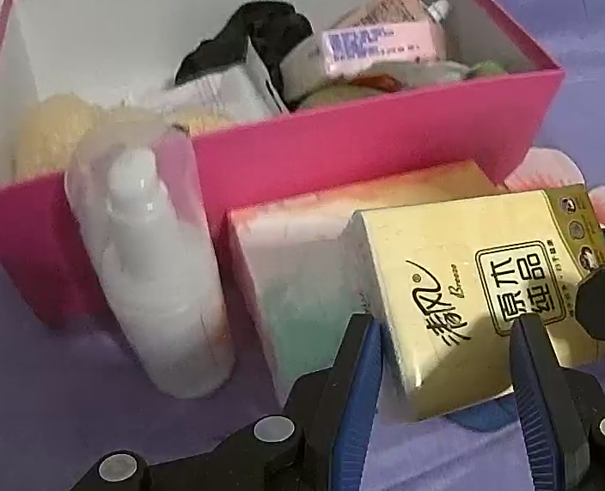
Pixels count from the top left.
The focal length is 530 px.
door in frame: no
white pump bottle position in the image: (162, 276)
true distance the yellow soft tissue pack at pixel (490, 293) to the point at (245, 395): 13.5 centimetres
